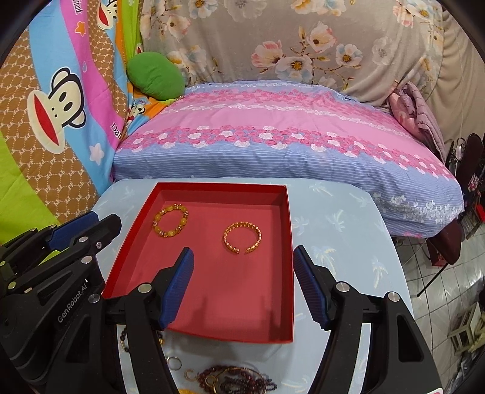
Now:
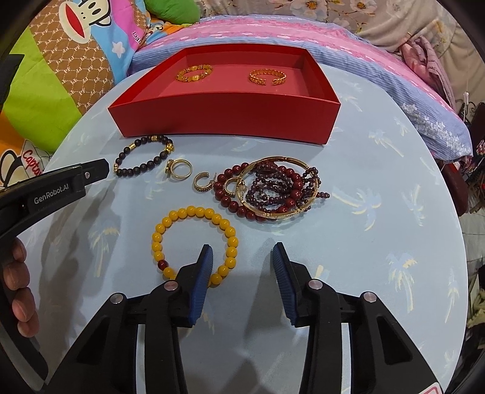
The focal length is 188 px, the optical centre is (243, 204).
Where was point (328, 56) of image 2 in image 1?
[313, 165]
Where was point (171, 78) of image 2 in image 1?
[147, 230]
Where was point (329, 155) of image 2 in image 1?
[285, 351]
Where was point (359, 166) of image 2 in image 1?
[311, 354]
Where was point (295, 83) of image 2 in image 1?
[270, 244]
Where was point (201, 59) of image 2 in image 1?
[176, 195]
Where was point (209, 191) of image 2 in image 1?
[195, 381]
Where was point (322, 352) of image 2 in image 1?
on the gripper
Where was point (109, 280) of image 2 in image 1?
out of view
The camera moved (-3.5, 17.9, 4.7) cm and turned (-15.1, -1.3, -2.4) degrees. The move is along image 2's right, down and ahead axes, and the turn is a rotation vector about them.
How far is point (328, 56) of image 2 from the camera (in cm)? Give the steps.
Match in image 1: (313, 165)
Lens distortion: too large to triangulate
Estimated depth ≈ 32.0 cm
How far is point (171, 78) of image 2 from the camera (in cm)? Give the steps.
Match in image 1: (147, 230)
Lens distortion: too large to triangulate
Estimated depth ≈ 26.0 cm
